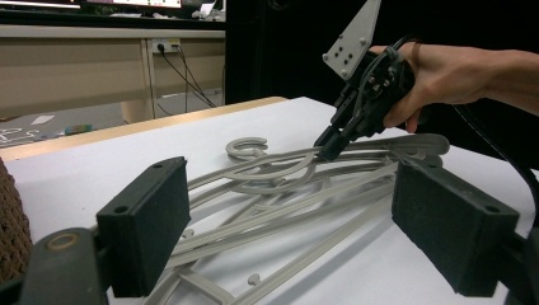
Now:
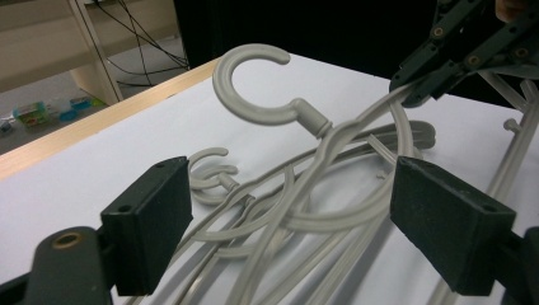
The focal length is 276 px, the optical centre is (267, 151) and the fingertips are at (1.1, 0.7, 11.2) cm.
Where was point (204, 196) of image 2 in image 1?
[238, 160]
